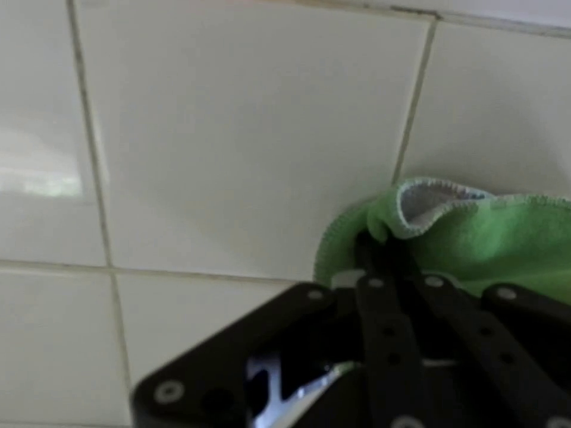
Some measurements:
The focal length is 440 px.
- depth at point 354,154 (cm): 16.0
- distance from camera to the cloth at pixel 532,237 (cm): 16.3
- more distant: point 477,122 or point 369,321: point 477,122
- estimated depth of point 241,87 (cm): 14.7
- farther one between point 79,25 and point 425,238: point 425,238
